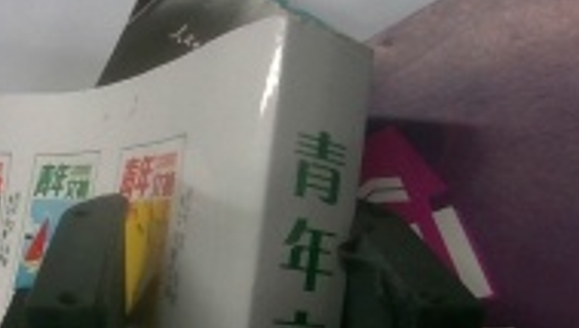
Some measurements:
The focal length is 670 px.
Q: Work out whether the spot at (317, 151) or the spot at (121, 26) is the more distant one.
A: the spot at (121, 26)
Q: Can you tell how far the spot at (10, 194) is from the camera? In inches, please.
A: approximately 6.1in
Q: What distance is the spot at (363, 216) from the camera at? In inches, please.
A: approximately 3.8in
